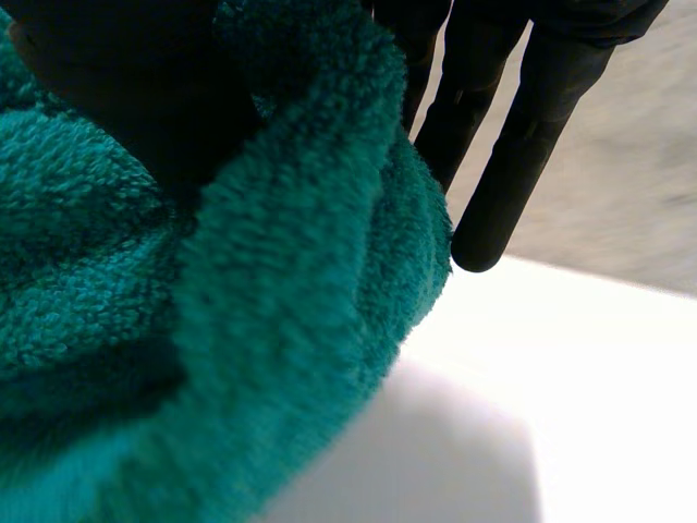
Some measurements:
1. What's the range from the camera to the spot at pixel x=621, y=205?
50.9 centimetres
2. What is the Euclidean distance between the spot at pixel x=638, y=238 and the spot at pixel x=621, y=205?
4.4 centimetres
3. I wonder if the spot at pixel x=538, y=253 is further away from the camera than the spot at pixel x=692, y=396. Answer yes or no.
yes
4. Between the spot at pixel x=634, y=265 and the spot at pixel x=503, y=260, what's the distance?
15.8 centimetres
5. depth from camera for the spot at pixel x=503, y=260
52.2 centimetres
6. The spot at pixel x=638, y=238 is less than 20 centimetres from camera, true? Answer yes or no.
no
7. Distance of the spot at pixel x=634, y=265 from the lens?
51.6 centimetres
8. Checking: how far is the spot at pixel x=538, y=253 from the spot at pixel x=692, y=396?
27.9 centimetres
